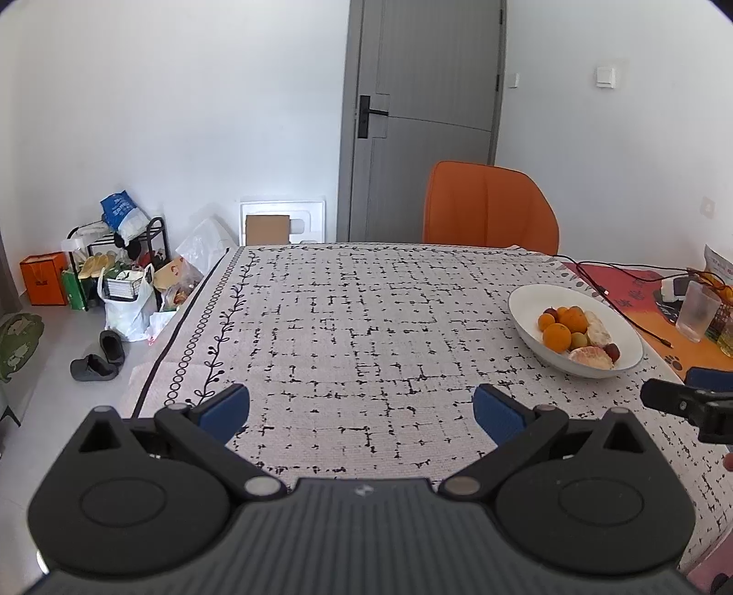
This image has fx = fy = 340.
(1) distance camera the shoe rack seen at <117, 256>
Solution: 1.56 m
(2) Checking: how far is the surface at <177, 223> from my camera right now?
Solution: 1.69 m
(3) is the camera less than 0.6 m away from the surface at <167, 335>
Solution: yes
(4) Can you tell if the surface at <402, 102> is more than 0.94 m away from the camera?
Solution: yes
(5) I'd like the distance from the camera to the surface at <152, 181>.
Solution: 1.55 m
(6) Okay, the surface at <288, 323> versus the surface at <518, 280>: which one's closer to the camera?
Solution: the surface at <288, 323>
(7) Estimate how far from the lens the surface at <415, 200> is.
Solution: 1.82 m
